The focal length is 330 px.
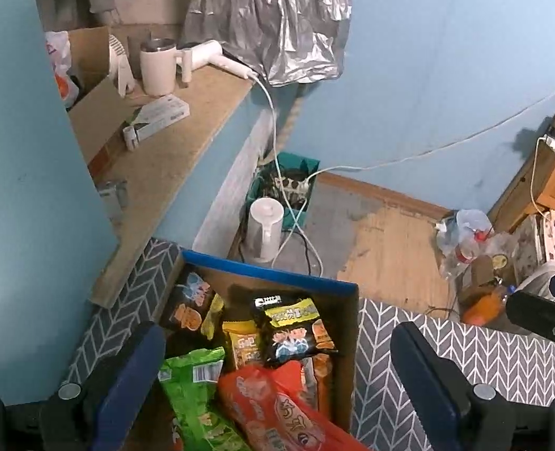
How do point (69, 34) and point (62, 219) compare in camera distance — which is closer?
point (62, 219)

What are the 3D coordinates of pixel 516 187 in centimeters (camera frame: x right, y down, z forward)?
(112.0, -18.7, 121.3)

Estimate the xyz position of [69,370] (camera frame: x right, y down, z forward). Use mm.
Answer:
(-299, 206, 361)

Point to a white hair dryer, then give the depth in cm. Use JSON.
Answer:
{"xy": [207, 57], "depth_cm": 81.4}

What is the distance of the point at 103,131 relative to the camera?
18.30 inches

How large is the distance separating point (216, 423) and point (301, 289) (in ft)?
0.632

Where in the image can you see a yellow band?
[293, 313]

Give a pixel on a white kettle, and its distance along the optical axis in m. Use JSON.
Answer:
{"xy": [265, 229], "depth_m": 1.110}

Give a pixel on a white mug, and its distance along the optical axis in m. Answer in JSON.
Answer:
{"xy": [159, 68], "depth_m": 0.661}

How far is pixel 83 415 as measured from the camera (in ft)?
0.207

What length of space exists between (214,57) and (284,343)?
0.804 metres

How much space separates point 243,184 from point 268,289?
2.825 ft

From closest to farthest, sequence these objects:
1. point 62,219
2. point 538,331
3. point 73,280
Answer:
point 538,331 → point 62,219 → point 73,280

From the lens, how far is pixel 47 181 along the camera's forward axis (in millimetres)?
280

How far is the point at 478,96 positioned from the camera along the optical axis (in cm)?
104.4

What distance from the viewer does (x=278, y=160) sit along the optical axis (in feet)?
5.021

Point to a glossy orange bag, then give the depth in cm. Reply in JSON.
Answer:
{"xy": [294, 424], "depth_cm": 26.0}

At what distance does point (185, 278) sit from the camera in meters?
0.386

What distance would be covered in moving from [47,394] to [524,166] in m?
1.769

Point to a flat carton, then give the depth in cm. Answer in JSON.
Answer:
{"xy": [157, 118], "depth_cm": 62.1}

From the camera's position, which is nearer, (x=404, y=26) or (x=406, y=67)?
(x=404, y=26)

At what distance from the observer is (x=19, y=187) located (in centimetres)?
24.1

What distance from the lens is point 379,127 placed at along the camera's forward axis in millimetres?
1306
